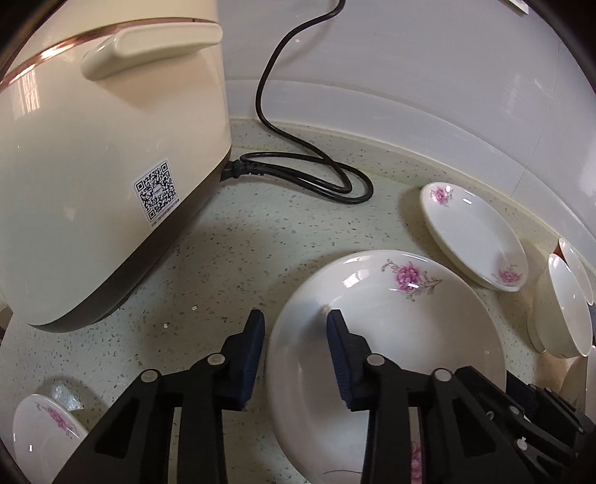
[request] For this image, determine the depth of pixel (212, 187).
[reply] Roughly 16.6 cm.
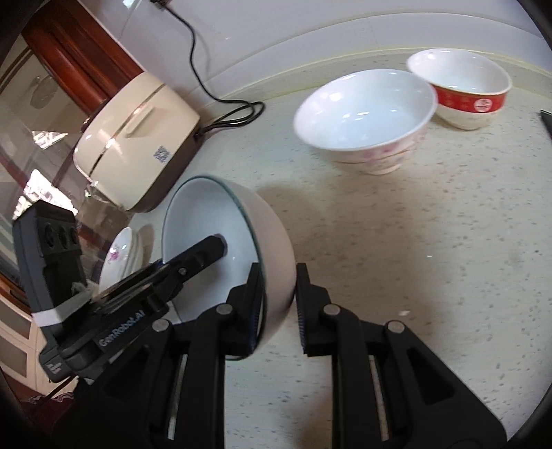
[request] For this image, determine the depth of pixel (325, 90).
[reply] Roughly 16.6 cm.
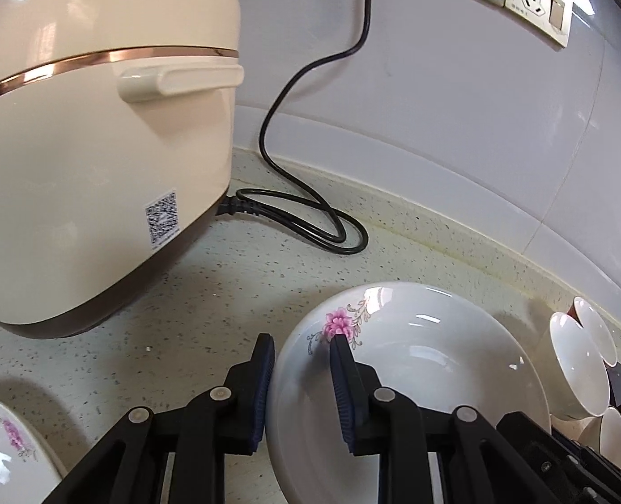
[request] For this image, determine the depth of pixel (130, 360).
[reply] Roughly 13.2 cm.
